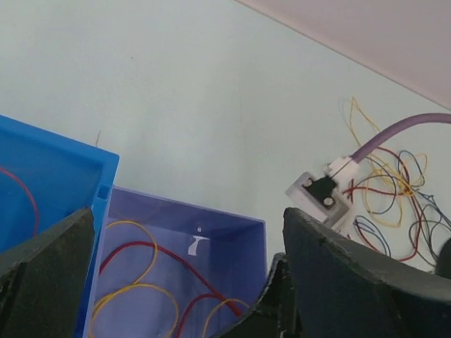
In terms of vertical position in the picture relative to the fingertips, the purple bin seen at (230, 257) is further down.
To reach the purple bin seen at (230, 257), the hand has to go right.
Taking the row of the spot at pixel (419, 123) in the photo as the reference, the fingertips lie below it.
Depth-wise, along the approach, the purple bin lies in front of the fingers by 118mm.
